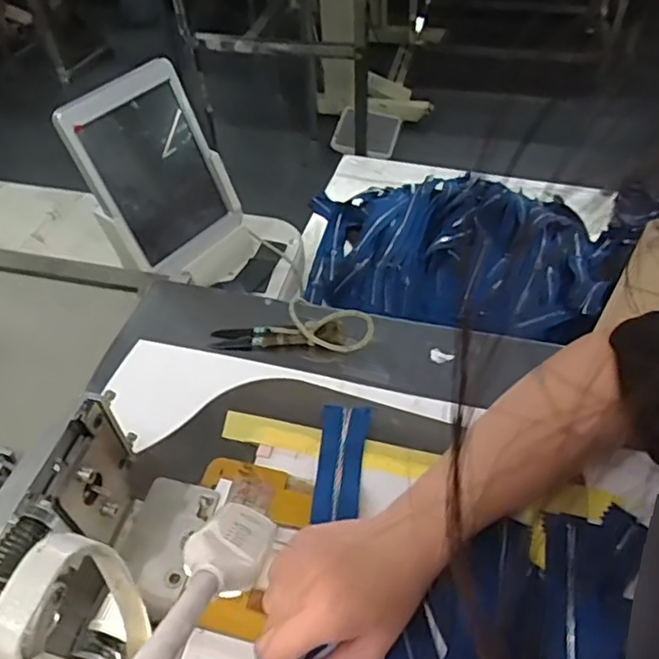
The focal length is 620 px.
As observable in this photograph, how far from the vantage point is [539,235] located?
86.9 cm

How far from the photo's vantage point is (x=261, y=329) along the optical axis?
1.786 feet

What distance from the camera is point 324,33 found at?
2423mm

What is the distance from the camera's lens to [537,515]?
426 millimetres

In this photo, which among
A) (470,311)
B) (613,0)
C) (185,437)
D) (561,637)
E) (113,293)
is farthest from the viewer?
(613,0)

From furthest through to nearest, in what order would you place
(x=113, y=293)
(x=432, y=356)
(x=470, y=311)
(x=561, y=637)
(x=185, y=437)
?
(x=470, y=311), (x=113, y=293), (x=432, y=356), (x=185, y=437), (x=561, y=637)

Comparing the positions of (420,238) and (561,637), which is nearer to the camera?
(561,637)

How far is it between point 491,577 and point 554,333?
1.679 feet

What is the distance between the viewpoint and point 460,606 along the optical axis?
38.8 centimetres

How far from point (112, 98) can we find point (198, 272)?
8.37 inches

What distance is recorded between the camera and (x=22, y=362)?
54.8 centimetres

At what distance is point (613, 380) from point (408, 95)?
7.350 ft

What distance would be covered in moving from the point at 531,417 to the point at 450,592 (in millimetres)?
128

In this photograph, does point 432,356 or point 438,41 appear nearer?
point 432,356

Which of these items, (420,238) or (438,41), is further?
(438,41)

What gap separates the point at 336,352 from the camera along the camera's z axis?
1.737ft

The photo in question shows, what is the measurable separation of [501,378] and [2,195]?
0.800 metres

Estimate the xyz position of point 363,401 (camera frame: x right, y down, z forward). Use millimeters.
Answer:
(27, 58, 495)

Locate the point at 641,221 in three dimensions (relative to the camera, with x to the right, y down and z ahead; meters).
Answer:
(0.493, -0.171, 0.973)

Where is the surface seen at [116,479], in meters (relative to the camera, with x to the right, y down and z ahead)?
(-0.142, 0.100, 0.412)

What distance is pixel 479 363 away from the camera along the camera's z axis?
1.701 feet

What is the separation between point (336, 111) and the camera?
8.171 feet
